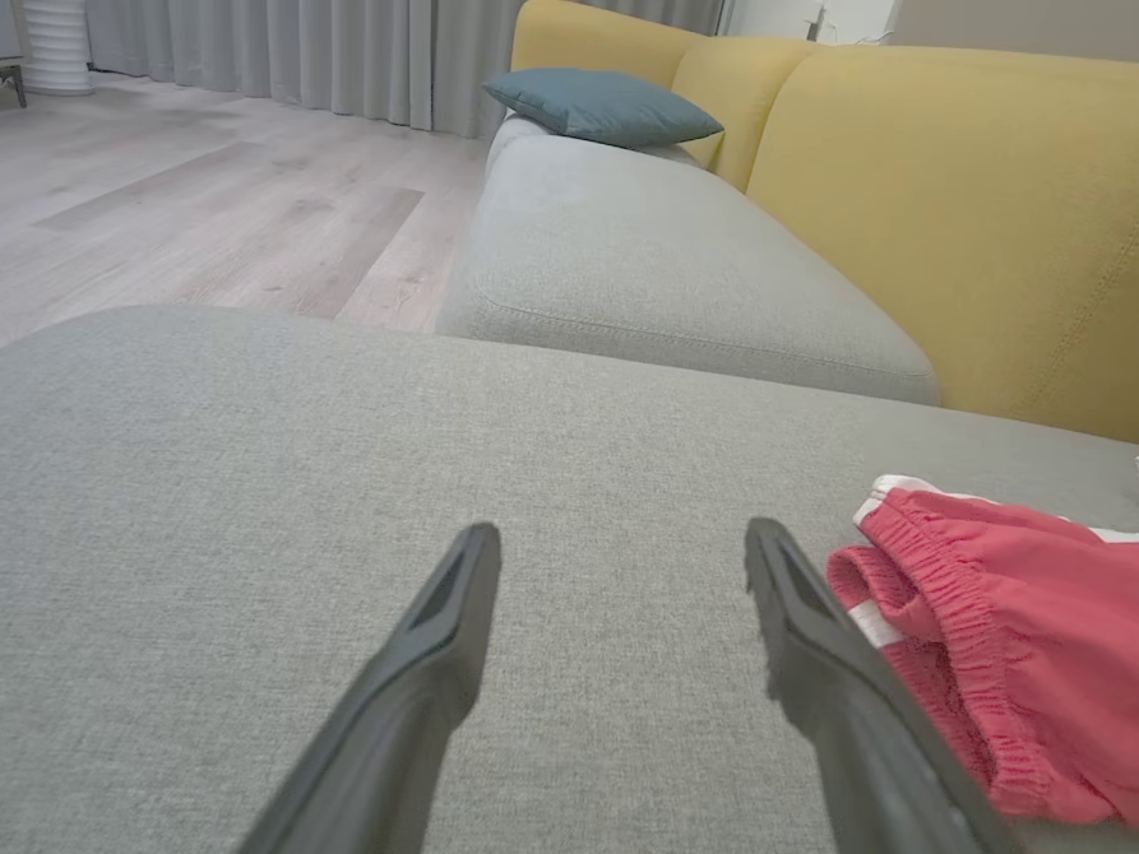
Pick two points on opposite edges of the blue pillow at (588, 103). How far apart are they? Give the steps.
Actual size ~ 64.9 cm
Edges: (485, 83), (722, 129)
Apparent size = sqrt((722 - 485)**2 + (129 - 83)**2) = 241 px
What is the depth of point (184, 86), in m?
3.00
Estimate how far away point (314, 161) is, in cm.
222.3
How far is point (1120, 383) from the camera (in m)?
0.63
